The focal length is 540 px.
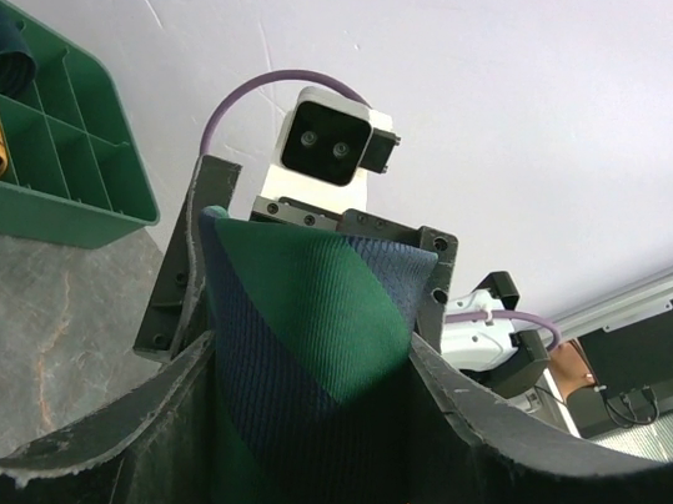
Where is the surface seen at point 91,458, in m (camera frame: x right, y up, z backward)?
(-0.030, -0.025, -0.064)

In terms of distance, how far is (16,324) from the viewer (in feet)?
1.541

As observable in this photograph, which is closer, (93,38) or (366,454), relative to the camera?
(366,454)

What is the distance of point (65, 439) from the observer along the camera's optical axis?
74 mm

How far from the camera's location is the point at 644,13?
2.129 feet

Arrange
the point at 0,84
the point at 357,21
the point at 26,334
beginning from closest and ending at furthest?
1. the point at 26,334
2. the point at 0,84
3. the point at 357,21

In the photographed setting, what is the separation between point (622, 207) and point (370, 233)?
0.590m

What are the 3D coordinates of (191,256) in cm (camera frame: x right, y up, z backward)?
(-6.0, -0.2, -22.2)

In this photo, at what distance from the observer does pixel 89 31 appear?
0.682 m

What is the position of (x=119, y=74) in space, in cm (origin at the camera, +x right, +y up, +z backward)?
(-28.5, 23.2, -70.2)

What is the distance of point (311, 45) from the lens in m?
0.682

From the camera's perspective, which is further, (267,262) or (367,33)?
(367,33)

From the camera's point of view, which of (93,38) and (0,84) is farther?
(93,38)

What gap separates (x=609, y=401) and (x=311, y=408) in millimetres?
970

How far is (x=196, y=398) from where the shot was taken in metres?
0.103

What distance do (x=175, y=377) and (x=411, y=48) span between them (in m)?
0.649

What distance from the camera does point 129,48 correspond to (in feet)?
2.262

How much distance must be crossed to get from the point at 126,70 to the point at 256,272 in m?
0.688

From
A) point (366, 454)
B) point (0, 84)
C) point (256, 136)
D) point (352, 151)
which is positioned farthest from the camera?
point (256, 136)

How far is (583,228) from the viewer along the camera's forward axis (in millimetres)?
759

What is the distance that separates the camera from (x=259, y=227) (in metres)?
0.110

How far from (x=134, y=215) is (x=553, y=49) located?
542 mm

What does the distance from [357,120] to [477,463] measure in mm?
234
